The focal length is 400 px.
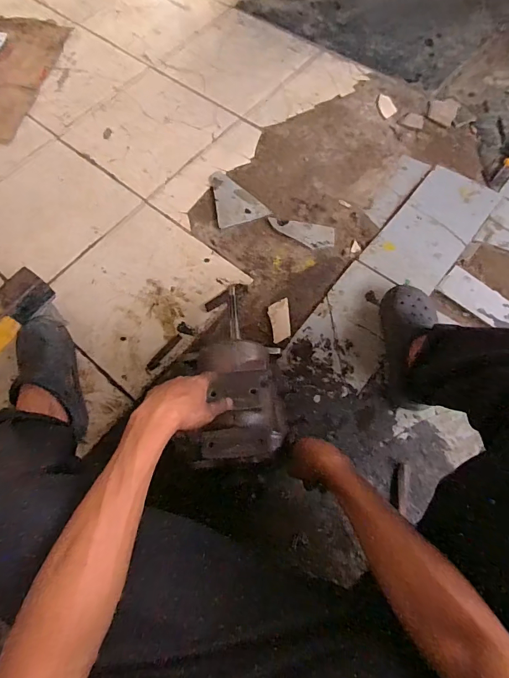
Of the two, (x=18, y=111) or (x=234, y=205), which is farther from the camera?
(x=18, y=111)

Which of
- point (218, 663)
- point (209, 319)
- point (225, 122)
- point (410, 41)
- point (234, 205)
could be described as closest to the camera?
point (218, 663)

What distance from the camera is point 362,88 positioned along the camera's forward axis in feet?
4.01

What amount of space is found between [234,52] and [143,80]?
316 millimetres

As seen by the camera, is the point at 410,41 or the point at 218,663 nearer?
the point at 218,663

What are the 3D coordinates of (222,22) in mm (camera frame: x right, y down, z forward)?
(-114, -1116, 1414)

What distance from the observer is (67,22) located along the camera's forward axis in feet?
4.70

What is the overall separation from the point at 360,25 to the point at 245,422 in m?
1.47

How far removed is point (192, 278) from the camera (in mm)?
993

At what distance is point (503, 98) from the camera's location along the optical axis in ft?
4.03

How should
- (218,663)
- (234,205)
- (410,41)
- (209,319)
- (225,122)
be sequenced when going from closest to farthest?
(218,663) → (209,319) → (234,205) → (225,122) → (410,41)

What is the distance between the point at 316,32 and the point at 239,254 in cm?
93.0

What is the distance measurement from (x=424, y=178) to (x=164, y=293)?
29.57 inches

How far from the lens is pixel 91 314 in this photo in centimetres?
101.0

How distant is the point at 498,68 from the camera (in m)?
1.27

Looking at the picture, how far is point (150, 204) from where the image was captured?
109.0 centimetres

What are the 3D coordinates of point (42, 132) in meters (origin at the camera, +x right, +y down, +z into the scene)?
(-0.651, -0.634, 1.231)

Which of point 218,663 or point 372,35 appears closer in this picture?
point 218,663

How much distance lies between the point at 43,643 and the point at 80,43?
1.71m

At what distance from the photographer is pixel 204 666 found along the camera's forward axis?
416mm

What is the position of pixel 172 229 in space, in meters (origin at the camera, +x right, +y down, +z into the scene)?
(-0.215, -0.286, 1.049)

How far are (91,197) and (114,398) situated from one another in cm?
58.3

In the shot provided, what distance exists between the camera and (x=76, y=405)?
0.85m
